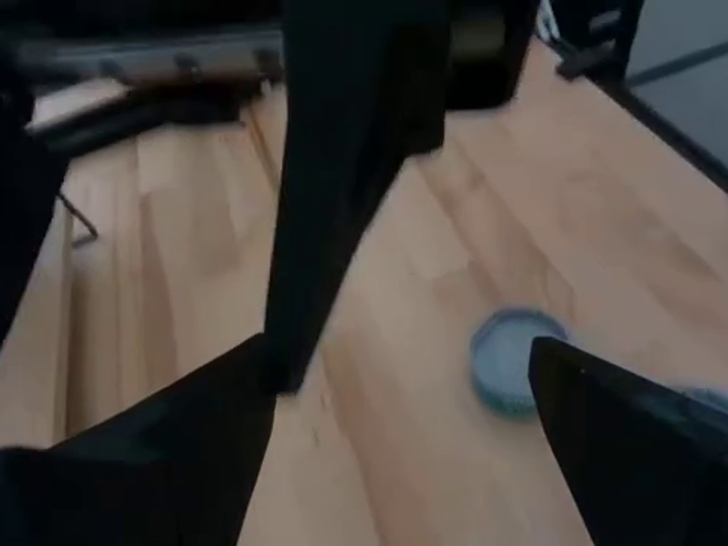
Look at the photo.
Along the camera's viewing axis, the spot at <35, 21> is 0.12 m out.
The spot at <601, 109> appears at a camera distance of 0.48 m.
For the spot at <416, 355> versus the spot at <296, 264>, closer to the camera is the spot at <296, 264>.
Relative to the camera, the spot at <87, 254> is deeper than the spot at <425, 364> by 0.15 m.
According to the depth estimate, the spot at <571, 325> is 0.35 m from the camera.
